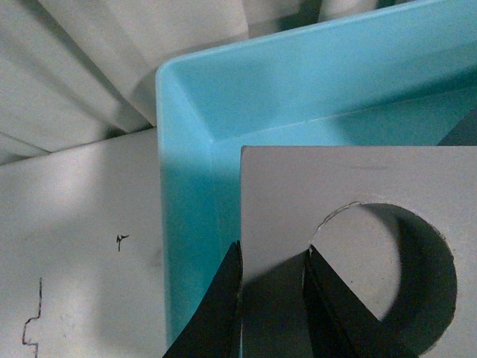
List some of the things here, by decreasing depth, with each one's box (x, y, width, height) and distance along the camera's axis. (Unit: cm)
1. blue plastic bin: [157, 0, 320, 344], 24.5 cm
2. white curtain: [0, 0, 322, 164], 21.8 cm

